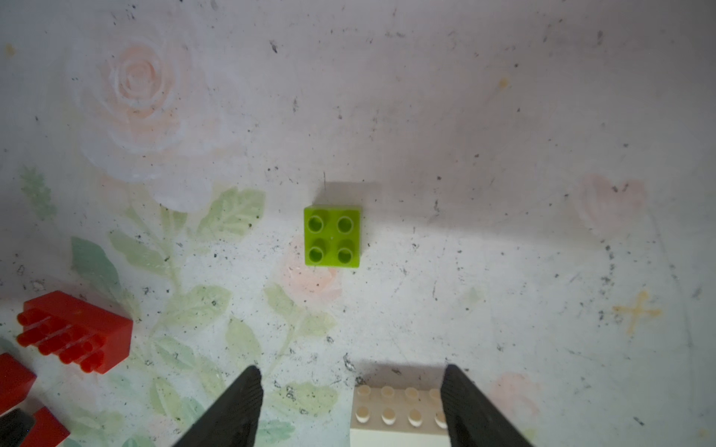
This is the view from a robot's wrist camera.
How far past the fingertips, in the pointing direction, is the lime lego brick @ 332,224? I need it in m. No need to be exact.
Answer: About 0.06 metres
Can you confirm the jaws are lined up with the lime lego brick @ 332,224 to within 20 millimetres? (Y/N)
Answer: N
